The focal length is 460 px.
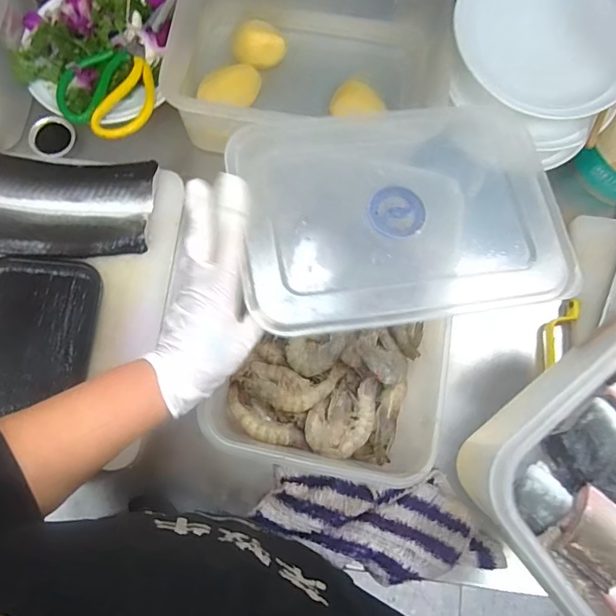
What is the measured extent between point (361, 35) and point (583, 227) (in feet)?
1.189

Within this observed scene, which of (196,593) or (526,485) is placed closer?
(196,593)

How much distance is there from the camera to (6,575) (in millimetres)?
185

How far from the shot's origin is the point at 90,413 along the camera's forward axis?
1.027 ft

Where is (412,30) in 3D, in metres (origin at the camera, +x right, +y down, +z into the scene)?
(0.126, -0.340, 0.587)

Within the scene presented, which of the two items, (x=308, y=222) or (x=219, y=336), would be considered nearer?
(x=219, y=336)

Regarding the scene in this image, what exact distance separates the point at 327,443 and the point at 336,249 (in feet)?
0.617

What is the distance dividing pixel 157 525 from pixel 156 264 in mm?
310

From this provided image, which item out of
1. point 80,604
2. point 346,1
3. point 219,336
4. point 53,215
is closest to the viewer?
point 80,604

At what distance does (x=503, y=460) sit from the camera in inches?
11.55

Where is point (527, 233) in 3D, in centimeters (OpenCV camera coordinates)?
(20.8, -7.0, 45.8)

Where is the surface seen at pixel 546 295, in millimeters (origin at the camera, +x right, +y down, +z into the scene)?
(215, -11, 436)

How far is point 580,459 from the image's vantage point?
38.8 centimetres

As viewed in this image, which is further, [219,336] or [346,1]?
[346,1]

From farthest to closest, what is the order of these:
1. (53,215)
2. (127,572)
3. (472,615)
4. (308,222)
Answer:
(472,615) → (53,215) → (308,222) → (127,572)

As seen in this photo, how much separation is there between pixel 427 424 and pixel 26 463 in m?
0.318

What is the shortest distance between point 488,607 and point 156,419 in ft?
4.085

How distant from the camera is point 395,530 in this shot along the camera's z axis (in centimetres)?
45.2

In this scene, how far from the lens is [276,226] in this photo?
1.393 feet

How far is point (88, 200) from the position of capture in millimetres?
514

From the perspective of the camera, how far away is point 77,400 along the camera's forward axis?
0.318m

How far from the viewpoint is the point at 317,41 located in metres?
0.611

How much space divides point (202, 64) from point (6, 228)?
308 millimetres
